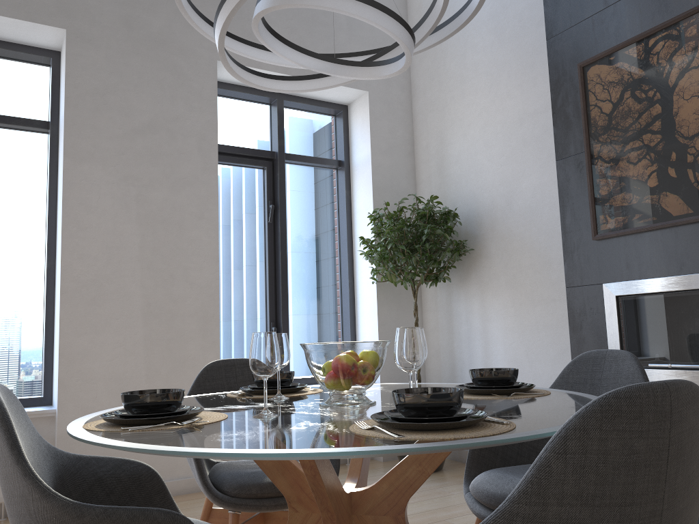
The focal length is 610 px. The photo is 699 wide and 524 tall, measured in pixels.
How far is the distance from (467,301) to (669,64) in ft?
7.19

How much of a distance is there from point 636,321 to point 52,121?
383 cm

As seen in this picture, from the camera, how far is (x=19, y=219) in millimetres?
4042

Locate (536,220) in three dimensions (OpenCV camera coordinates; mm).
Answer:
(1246, -279, 4025)

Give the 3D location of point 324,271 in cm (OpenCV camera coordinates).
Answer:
(-21, 8, 517)

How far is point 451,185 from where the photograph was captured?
4.79 metres

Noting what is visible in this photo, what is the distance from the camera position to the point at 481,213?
4.49 metres

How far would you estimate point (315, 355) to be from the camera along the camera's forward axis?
1.74m

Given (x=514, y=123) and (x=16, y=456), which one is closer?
(x=16, y=456)

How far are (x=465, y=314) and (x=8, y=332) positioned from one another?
10.4ft

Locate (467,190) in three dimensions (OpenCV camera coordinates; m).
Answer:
(0.90, -0.55, 4.63)

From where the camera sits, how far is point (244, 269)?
4802 mm

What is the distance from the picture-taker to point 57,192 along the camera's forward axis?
405 centimetres

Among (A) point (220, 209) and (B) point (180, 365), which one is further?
(A) point (220, 209)

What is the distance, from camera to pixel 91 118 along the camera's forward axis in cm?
391

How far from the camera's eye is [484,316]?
4.42m

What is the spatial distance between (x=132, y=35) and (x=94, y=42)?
257 mm

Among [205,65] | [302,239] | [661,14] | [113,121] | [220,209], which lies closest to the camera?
[661,14]

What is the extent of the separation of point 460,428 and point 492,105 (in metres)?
3.58

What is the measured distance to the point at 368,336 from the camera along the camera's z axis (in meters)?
4.94

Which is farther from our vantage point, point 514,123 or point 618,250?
point 514,123

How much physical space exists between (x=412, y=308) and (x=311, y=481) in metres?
3.56

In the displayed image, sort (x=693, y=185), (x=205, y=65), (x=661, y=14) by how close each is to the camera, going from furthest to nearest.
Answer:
(x=205, y=65)
(x=661, y=14)
(x=693, y=185)
